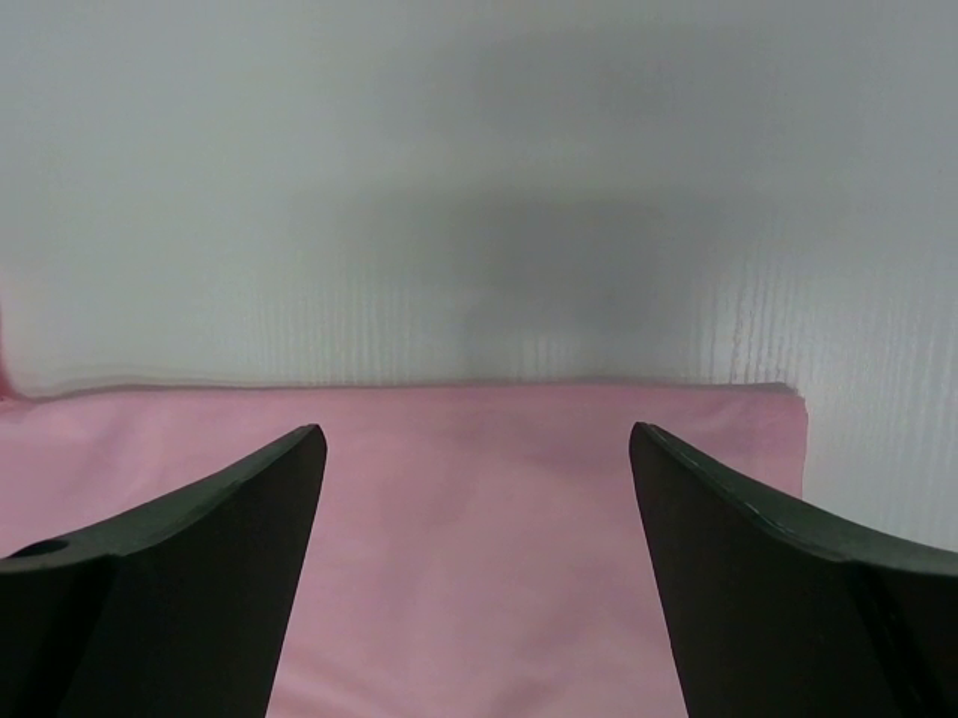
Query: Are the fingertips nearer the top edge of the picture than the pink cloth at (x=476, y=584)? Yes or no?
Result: Yes.
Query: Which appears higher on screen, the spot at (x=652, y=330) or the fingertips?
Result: The spot at (x=652, y=330).
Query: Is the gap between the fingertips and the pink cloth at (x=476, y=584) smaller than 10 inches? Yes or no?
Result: Yes.
